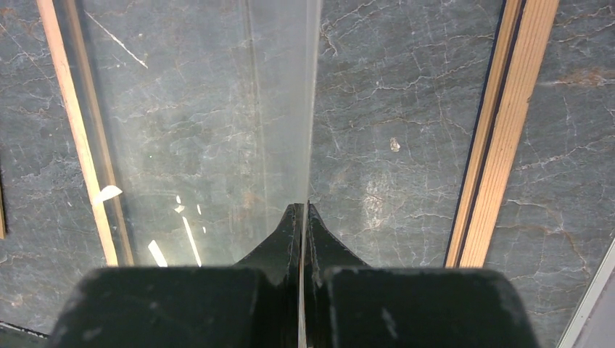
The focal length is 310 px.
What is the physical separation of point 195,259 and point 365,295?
31.0cm

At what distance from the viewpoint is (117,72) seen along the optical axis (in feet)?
0.838

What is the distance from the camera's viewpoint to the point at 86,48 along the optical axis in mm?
253

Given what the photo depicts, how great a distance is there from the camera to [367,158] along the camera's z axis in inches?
9.08

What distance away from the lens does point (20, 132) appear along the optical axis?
0.307 metres

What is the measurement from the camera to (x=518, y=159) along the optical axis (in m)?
0.206

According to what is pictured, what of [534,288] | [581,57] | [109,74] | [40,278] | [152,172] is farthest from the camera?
[40,278]

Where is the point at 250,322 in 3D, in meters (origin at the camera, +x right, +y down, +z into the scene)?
(-0.006, 0.015, 0.031)

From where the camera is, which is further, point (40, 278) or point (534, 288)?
point (40, 278)

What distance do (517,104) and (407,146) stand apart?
2.75 inches

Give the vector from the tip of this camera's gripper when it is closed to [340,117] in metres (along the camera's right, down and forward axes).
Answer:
(0.026, -0.058, 0.075)

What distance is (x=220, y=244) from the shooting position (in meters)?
0.295

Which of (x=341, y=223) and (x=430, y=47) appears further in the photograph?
(x=341, y=223)

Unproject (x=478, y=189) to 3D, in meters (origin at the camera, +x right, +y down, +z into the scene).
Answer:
(0.119, 0.010, 0.216)

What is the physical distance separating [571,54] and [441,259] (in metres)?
0.159

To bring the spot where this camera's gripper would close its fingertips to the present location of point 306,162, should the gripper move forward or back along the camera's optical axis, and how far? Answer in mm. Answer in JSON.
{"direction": "forward", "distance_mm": 94}

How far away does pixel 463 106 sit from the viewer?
20.3 centimetres

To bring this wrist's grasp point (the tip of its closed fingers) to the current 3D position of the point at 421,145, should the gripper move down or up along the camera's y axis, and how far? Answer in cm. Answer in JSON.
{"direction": "up", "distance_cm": 3.7}

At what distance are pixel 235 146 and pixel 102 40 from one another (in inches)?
5.32

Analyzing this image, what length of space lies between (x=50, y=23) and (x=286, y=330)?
293mm

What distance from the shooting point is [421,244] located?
0.246 metres

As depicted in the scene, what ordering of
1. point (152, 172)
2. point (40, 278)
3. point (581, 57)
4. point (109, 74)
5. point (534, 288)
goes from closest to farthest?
point (581, 57) → point (534, 288) → point (109, 74) → point (152, 172) → point (40, 278)

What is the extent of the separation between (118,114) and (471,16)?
27.7 centimetres

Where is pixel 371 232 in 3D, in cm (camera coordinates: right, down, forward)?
(5.3, 4.6, 25.2)

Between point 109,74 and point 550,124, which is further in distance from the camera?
point 109,74

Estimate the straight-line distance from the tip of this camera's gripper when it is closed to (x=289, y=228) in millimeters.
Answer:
42

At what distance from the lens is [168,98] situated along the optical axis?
253 mm
